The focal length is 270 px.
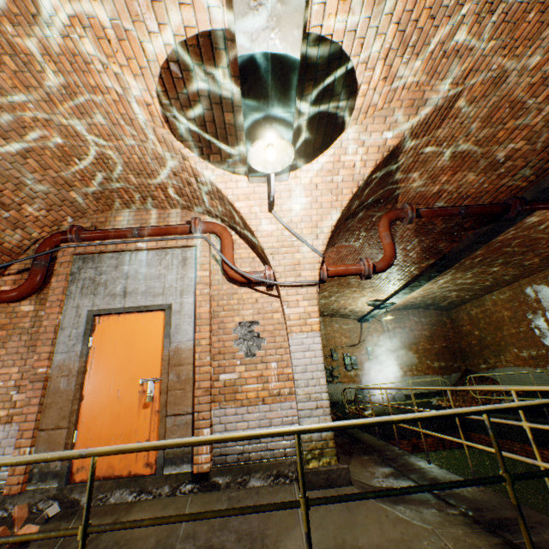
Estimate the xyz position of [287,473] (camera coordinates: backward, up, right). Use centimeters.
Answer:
(-344, -249, 17)

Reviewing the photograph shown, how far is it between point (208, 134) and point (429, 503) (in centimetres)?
520

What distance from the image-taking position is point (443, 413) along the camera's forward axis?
1.79 meters

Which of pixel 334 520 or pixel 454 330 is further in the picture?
pixel 454 330

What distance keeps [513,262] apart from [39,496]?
12801 mm

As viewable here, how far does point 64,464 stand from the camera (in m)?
3.41

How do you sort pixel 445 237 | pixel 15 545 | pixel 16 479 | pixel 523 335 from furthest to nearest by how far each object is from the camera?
1. pixel 523 335
2. pixel 445 237
3. pixel 16 479
4. pixel 15 545

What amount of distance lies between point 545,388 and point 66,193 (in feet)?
22.0

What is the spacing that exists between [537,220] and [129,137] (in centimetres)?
879

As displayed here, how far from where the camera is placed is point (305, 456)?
3443 mm

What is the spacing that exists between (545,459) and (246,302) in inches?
392

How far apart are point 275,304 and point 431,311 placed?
13.4 meters

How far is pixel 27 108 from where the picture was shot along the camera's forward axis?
3146mm

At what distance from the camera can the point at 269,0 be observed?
6.88ft

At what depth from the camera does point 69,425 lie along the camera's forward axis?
358cm

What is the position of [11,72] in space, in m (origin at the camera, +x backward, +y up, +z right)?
(-2.80, 2.06, -2.68)

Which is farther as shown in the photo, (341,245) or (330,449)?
(341,245)

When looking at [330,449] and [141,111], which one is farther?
[330,449]

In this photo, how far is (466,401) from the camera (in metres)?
11.8

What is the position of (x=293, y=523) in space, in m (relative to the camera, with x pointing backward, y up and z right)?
(-2.85, -2.59, 0.20)

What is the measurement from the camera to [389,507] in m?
2.98

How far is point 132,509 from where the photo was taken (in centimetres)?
315

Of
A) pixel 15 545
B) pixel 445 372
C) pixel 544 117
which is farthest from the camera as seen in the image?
pixel 445 372
